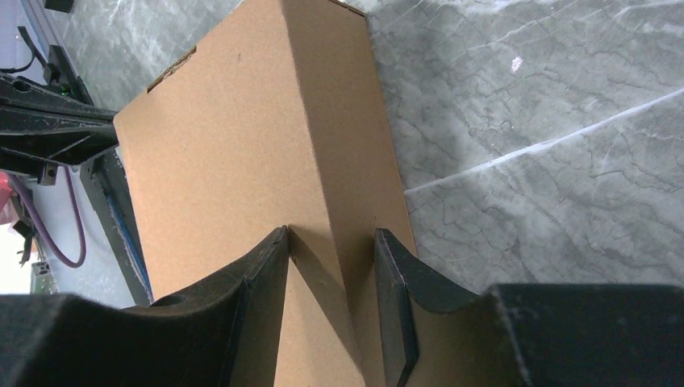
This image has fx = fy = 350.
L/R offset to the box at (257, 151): left by 1.3 inches
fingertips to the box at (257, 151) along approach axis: 1.0 inches
